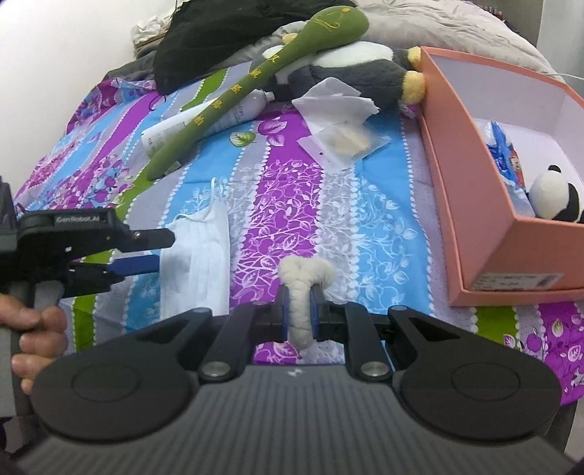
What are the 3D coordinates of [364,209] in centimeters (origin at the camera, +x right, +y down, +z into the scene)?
(7.2, -1.8, 27.9)

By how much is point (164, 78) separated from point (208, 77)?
133mm

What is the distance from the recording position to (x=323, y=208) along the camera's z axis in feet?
0.957

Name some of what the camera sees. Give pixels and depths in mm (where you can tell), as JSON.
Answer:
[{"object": "white tube", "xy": [242, 109], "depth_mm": 400}, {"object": "pink box", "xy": [485, 227], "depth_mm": 154}, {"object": "long green plush", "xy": [263, 76], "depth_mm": 365}, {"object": "striped bedspread", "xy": [285, 204], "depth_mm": 301}, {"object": "clear packet", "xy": [343, 144]}, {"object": "black cloth", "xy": [226, 33], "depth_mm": 511}]

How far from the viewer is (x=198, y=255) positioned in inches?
10.98

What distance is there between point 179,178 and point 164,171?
0.044 m

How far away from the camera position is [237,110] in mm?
395

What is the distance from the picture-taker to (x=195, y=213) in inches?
12.58

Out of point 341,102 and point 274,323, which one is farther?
point 341,102

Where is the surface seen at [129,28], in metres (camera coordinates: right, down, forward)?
(-1.158, -1.368, 1.220)

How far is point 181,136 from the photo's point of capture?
0.373m

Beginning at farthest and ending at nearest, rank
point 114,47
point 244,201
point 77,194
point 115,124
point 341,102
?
point 114,47 → point 115,124 → point 77,194 → point 341,102 → point 244,201

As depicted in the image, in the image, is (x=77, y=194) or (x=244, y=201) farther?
(x=77, y=194)

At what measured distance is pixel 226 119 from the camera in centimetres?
40.0

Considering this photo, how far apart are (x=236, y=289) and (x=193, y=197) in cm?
15.3

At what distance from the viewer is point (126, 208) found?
0.329m

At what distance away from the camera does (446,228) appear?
23.6cm

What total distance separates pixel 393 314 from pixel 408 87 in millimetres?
332
